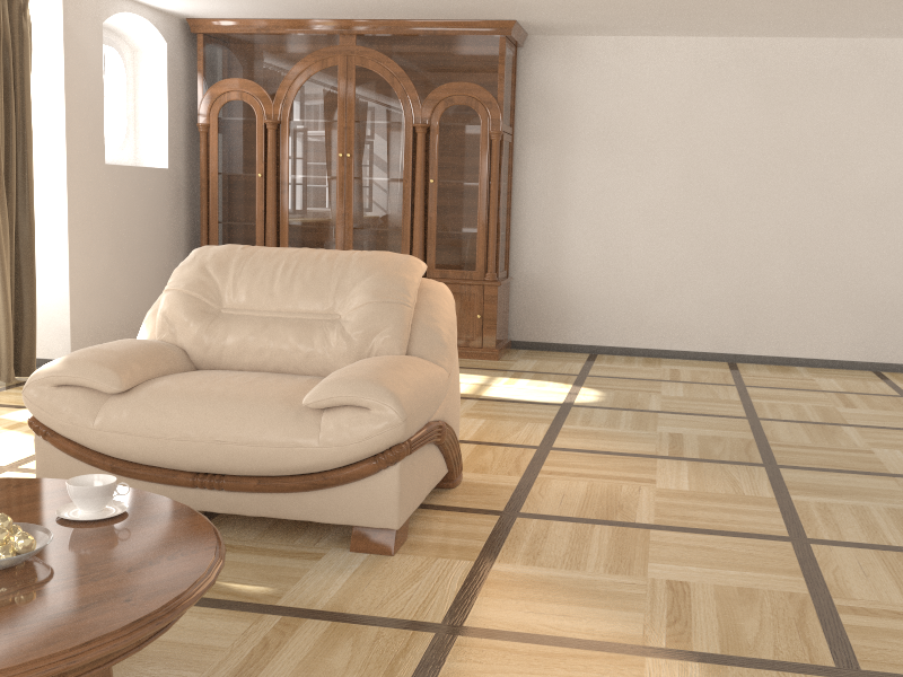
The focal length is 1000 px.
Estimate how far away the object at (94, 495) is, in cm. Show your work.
Endpoints: (66, 486), (117, 486)
Real size ≈ 11.3 cm
Size in the image = 117 − 66 = 51 px
Distance from the camera = focal length × real size ÷ size in the image = 1000 × 11.3 ÷ 51 = 221.6 cm
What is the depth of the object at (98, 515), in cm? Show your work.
Endpoints: (57, 512), (127, 510)
Real size ≈ 15.4 cm
Size in the image = √((127 − 57)² + (512 − 510)²) = 70 px
Distance from the camera = focal length × real size ÷ size in the image = 1000 × 15.4 ÷ 70 = 220.0 cm
